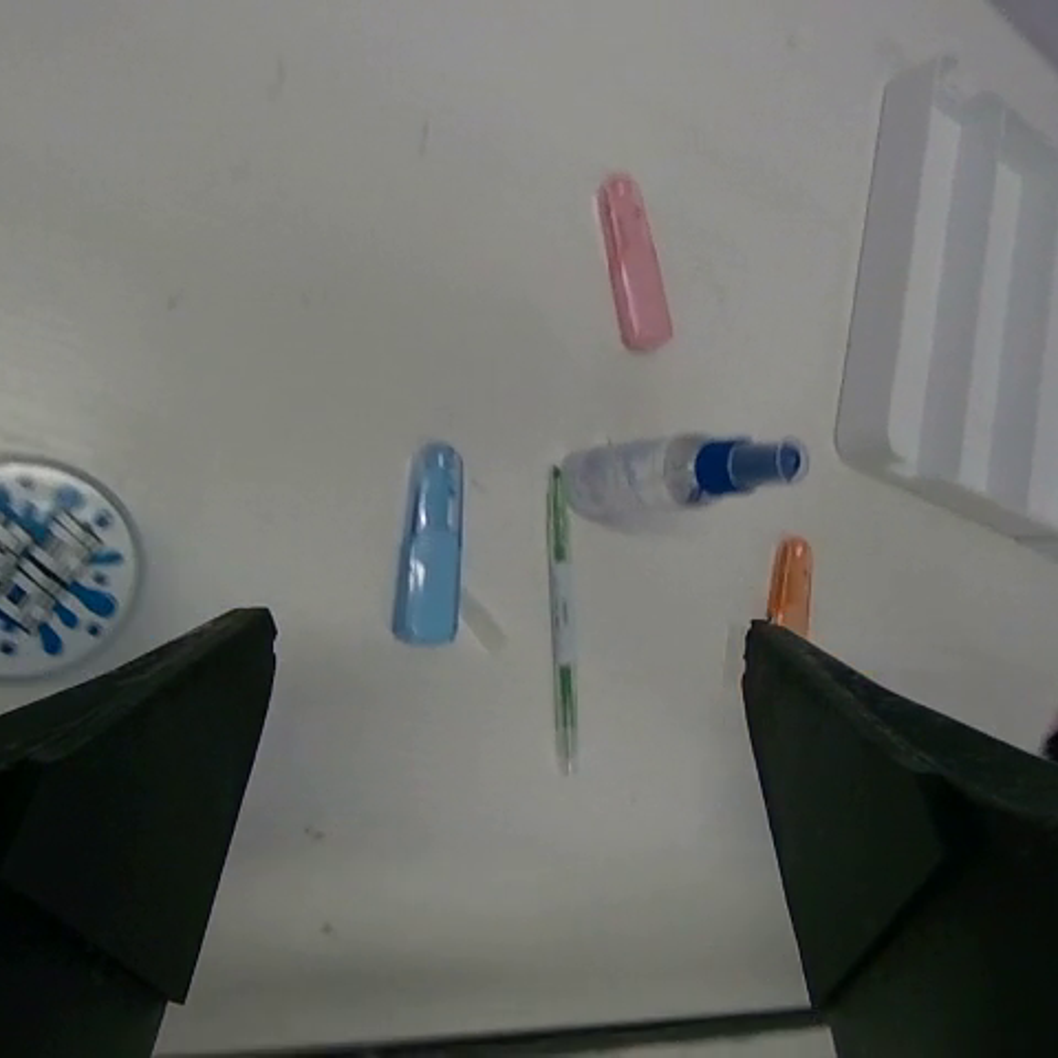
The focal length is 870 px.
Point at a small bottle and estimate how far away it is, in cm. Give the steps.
Pixel: (618, 483)
Edge pixels: (680, 434), (690, 506)
Apparent span = sqrt((690 - 680)^2 + (506 - 434)^2) = 73 px
Actual span: about 2.9 cm
Depth = focal length * actual span / apparent span = 870 * 2.9 / 73 = 34.6 cm
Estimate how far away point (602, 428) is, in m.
0.423
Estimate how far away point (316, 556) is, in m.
0.345
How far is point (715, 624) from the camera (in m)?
0.463
